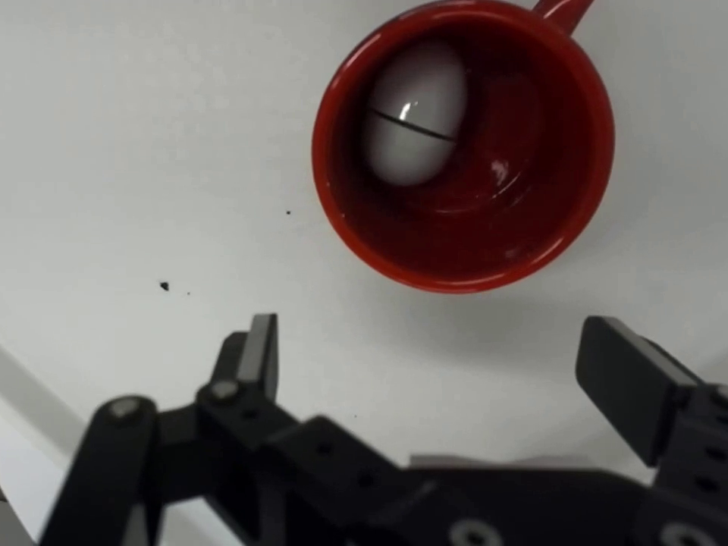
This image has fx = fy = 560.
Q: Please report the distance between the lens and the spot at pixel (447, 290). (Unit: millimeters)
A: 197
Q: How far off is the spot at pixel (368, 488) from the spot at pixel (359, 381) (millimeters)?
A: 224
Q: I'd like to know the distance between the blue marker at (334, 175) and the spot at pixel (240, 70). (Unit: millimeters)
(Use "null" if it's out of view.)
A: null
Q: Is there a red cup in this image? True or false?
A: true
